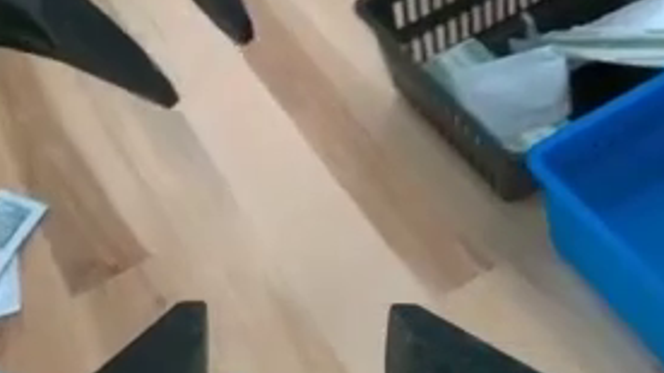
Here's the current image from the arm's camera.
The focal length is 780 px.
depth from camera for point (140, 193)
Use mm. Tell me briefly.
367 millimeters from the camera.
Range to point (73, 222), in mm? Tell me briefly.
Roughly 360 millimeters.
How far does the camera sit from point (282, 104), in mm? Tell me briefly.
Depth: 392 millimeters.
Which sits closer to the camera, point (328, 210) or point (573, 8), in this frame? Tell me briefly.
Point (328, 210), by the look of it.
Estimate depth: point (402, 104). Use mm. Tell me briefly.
385 millimeters, roughly.
